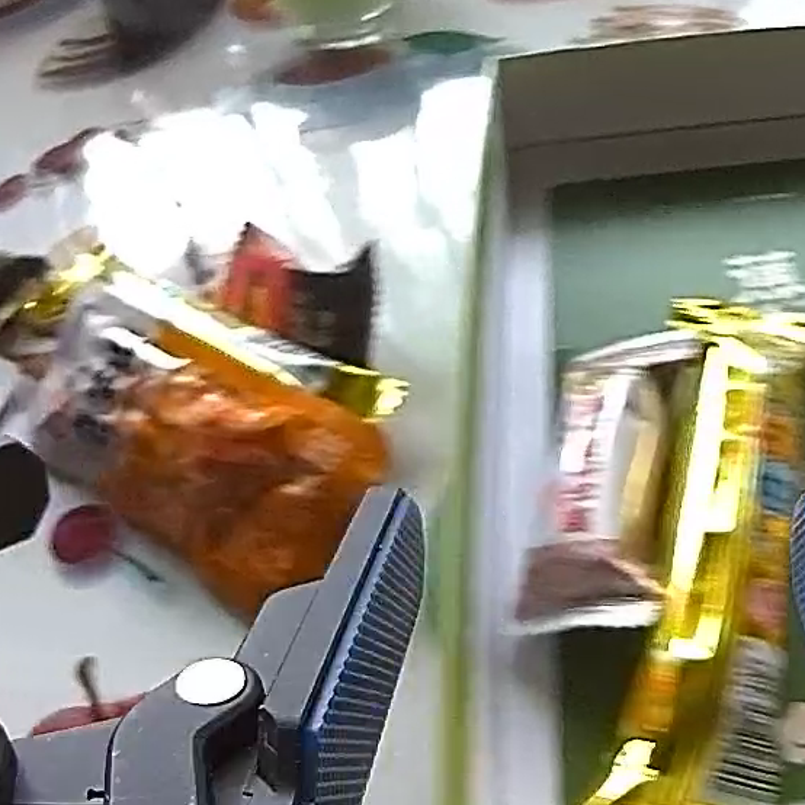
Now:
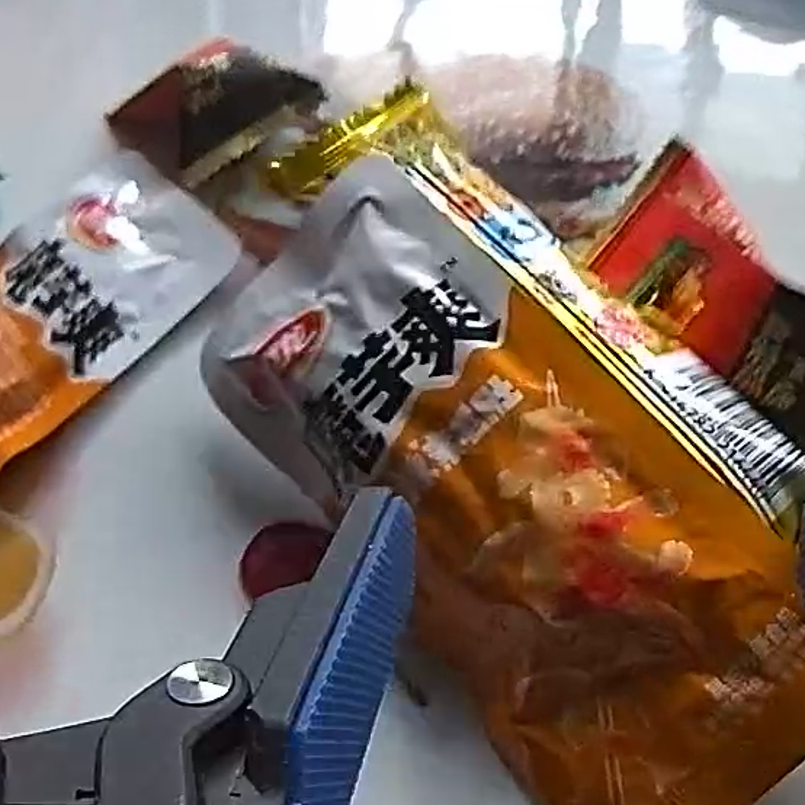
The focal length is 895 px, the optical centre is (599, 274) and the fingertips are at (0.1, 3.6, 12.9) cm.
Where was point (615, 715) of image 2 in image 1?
[252, 526]
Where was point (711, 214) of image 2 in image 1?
[266, 252]
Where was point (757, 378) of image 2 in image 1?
[302, 331]
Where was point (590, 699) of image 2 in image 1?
[237, 523]
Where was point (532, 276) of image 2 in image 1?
[172, 315]
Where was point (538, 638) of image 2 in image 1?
[197, 495]
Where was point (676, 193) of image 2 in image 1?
[248, 248]
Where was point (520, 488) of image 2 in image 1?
[173, 417]
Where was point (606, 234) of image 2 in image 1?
[226, 288]
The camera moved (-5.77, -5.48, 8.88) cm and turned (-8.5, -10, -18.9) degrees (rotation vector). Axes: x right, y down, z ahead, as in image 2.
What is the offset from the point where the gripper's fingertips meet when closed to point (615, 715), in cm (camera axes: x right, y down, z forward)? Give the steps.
Match in image 1: (252, 526)
Lens distortion: noticeable, but triangulation still works here
With the camera's turn undone = (252, 526) rotated by (8.5, 10, 18.9) degrees = (388, 289)
Disparity in y = 289 − 715 = -426 px
Pixels from centre = 289 − 274 = 15 px
Depth = (focal length × move down − pixels from centre × move ahead) / disparity = (895 × (-5.48) − 15 × 8.88) / (-426) = (-4904.6 − 133.2) / (-426) = -5037.8 / (-426) = 11.8 cm
Right of the camera ≈ 0.2 cm
Down from the camera ≈ 6.4 cm
From the fingertips = (right, down, depth) − fingertips = (0.2, 6.4, 11.8) − (0.1, 3.6, 12.9) = (0.1, 2.8, -1.1) cm
Between the fingers? no
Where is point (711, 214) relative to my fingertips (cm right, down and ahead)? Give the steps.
Match in image 1: (266, 252)
Lens distortion: too large to triangulate
Depth by eye ≈ 15.9 cm
Right of the camera = (x − centre x) × depth / focal length = (711 − 599) × 15.9 / 895 = 2.0 cm
Down from the camera = (y − centre y) × depth / focal length = (214 − 274) × 15.9 / 895 = -1.1 cm
From the fingertips = (right, down, depth) − fingertips = (2.0, -1.1, 15.9) − (0.1, 3.6, 12.9) = (1.9, -4.7, 3.0) cm
Between the fingers? no
